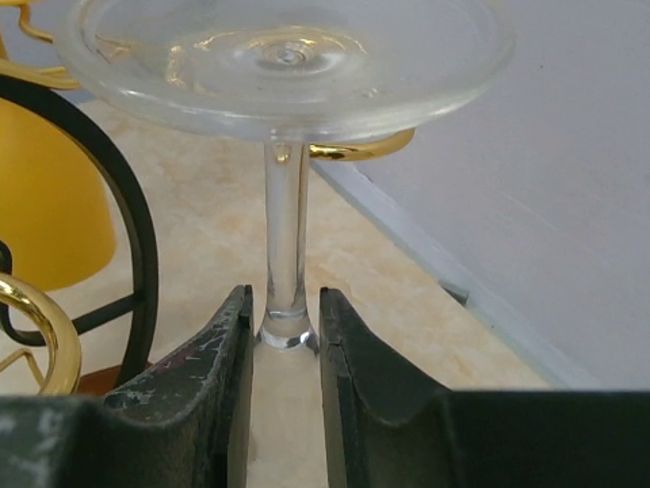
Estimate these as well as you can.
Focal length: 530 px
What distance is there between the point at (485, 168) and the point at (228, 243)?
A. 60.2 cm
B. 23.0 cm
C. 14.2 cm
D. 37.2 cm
B
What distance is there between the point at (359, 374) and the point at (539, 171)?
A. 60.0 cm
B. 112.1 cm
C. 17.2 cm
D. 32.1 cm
D
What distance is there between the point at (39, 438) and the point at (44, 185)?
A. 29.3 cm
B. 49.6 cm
A
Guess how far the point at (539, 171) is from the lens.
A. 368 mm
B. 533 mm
A
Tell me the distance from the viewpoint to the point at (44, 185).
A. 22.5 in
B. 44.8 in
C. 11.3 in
C
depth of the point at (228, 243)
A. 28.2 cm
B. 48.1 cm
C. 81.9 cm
B
